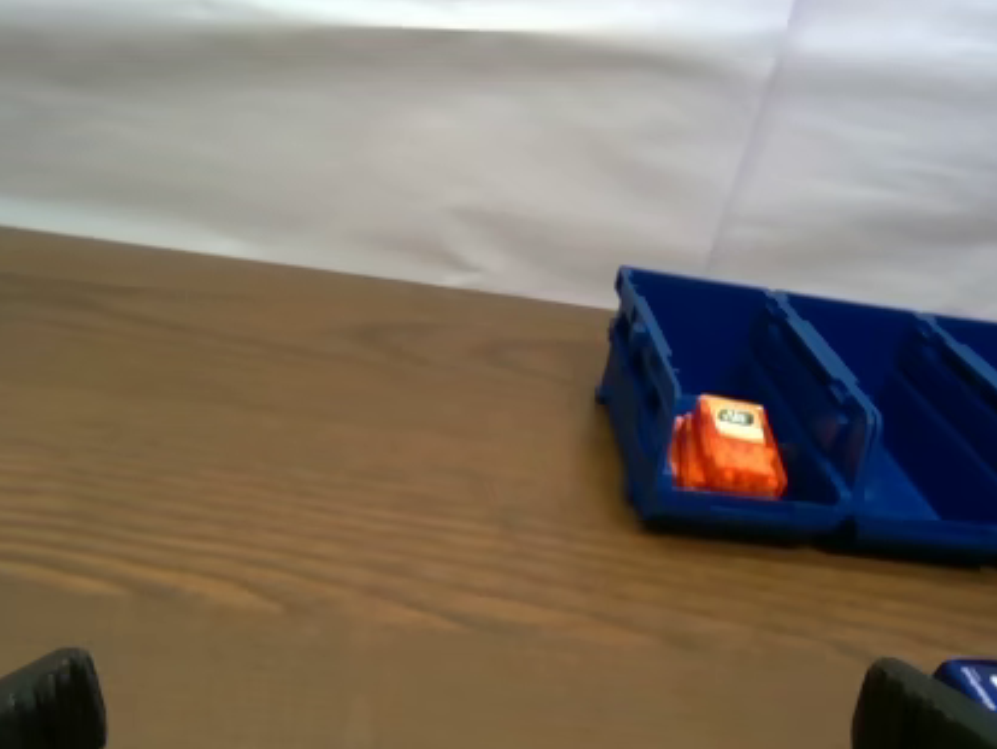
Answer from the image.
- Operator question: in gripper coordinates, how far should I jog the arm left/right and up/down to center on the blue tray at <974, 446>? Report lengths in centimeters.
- Right: 25.9 centimeters / down: 12.9 centimeters.
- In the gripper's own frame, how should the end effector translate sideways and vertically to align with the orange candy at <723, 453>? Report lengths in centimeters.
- Right: 11.1 centimeters / down: 11.5 centimeters.
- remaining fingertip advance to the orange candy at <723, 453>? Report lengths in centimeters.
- Around 27.4 centimeters.
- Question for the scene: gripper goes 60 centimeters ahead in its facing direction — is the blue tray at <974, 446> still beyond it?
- No.
